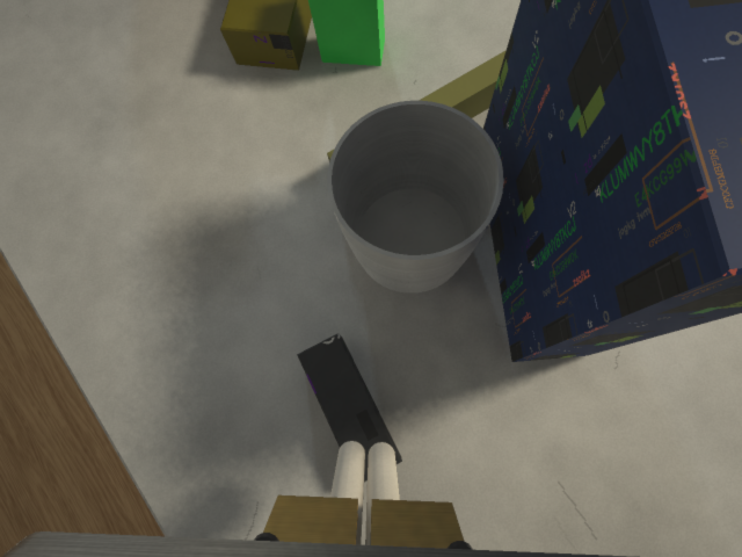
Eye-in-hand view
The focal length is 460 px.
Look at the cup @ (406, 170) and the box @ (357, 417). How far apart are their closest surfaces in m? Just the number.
0.03
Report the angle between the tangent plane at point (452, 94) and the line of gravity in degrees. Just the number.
90
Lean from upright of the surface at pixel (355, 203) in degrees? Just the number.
5
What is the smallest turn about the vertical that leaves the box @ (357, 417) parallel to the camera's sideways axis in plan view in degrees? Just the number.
63
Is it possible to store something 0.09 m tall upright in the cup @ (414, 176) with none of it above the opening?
no
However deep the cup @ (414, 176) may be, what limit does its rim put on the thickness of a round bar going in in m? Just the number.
0.06
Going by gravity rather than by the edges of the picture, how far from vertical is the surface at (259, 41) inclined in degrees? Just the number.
0
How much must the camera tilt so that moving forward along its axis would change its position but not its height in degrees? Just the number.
74
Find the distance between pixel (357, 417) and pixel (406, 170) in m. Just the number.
0.11
